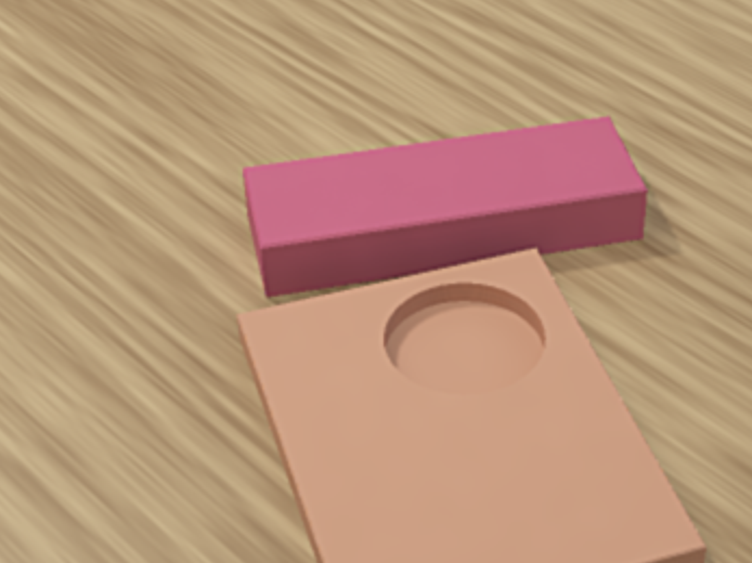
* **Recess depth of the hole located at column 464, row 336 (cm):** 0.7
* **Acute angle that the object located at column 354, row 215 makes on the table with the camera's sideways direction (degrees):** 11
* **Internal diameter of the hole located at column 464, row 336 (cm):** 4.5
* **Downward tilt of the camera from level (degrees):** 42
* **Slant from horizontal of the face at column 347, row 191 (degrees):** 0
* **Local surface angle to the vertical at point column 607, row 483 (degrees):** 90
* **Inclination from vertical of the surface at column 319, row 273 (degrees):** 0
